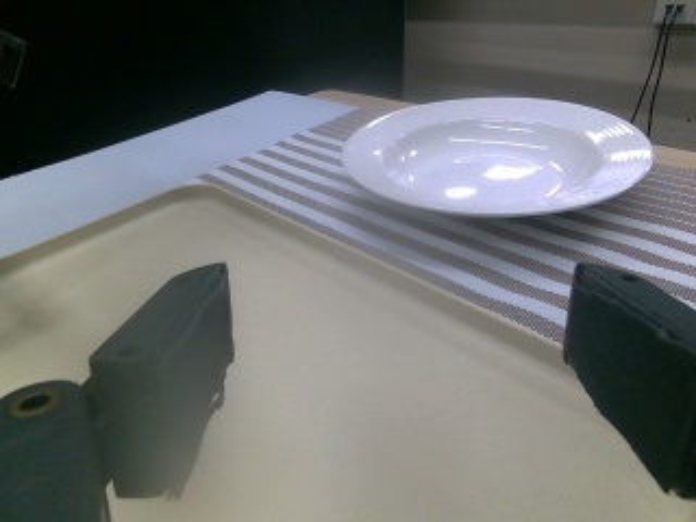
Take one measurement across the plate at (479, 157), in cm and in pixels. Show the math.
True span ≈ 20.0 cm
Endpoints: (344, 157), (651, 157)
Apparent span = 651 − 344 = 307 px
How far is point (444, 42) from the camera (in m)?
1.542
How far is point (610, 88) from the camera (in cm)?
130.4
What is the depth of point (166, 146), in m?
0.501
